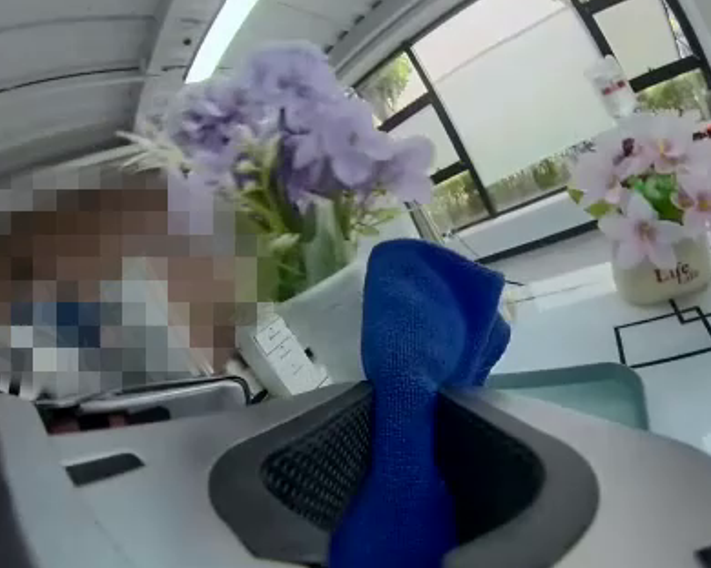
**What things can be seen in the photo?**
A gripper, a blue cloth, purple flowers, pink flowers in a pot, a green tray-like object, a white surface, windows and a ceiling light are in view.

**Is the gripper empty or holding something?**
Holding something

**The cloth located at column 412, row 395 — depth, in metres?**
About 0.10 m

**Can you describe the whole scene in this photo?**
A gripper is in the foreground of a bright room, with a blue cloth between its dark, textured pads. Behind it are purple flowers in a white container and pink flowers in a pale pot on a white surface. There are dark-framed windows in the background, and an area on the left is pixelated.

